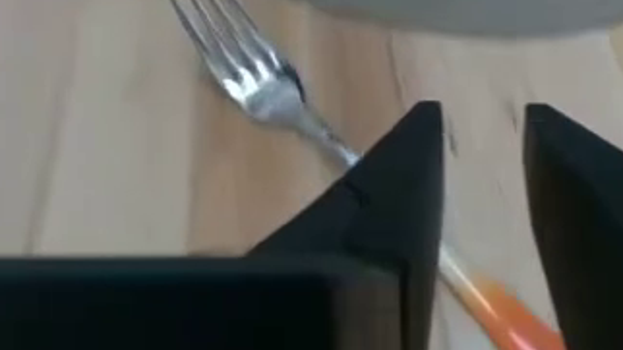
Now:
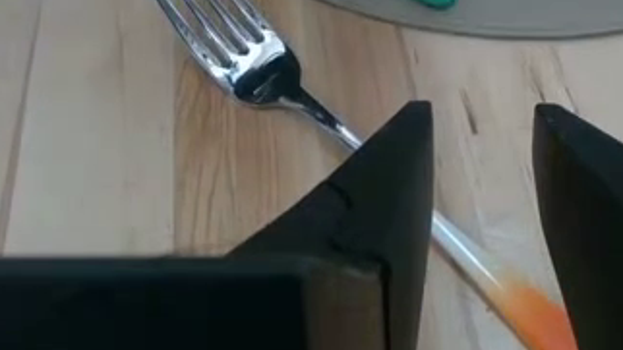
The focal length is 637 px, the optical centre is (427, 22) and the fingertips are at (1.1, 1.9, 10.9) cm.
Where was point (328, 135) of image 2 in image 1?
[327, 149]
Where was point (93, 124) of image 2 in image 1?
[121, 138]
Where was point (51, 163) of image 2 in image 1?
[82, 172]
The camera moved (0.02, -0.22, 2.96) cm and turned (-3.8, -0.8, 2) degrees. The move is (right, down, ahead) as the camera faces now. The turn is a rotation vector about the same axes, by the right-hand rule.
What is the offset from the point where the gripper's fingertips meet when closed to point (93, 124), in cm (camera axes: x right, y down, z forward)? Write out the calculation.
Match in image 1: (121, 138)
Lens distortion: small
Without the rotation = (121, 138) rotated by (3.8, 0.8, -2) degrees = (138, 104)
Parallax in x = 138 - 93 = 45 px
Pixels from centre = 138 - 427 = -289 px
Depth = (focal length × move right - pixels from centre × move ahead) / parallax = (637 × 0.02 - (-289) × 2.96) / 45 = (12.74 - (-855.44)) / 45 = 868.18 / 45 = 19.3 cm
Right of the camera = (x - centre x) × depth / focal length = (93 - 427) × 19.3 / 637 = -10.1 cm
Down from the camera = (y - centre y) × depth / focal length = (124 - 22) × 19.3 / 637 = 3.1 cm
From the fingertips = (right, down, depth) - fingertips = (-10.1, 3.1, 19.3) - (1.1, 1.9, 10.9) = (-11.2, 1.2, 8.4) cm
If I closed now, would that point be between the fingertips? no
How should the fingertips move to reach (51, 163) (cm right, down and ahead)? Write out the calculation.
Match in image 1: (82, 172)
Lens distortion: small
Without the rotation = (82, 172) rotated by (3.8, 0.8, -2) degrees = (103, 139)
Parallax in x = 103 - 51 = 52 px
Pixels from centre = 103 - 427 = -324 px
Depth = (focal length × move right - pixels from centre × move ahead) / parallax = (637 × 0.02 - (-324) × 2.96) / 52 = (12.74 - (-959.04)) / 52 = 971.78 / 52 = 18.7 cm
Right of the camera ≈ -11.2 cm
Down from the camera ≈ 4.2 cm
From the fingertips = (right, down, depth) - fingertips = (-11.2, 4.2, 18.7) - (1.1, 1.9, 10.9) = (-12.3, 2.3, 7.8) cm
If I closed now, would that point be between the fingertips? no
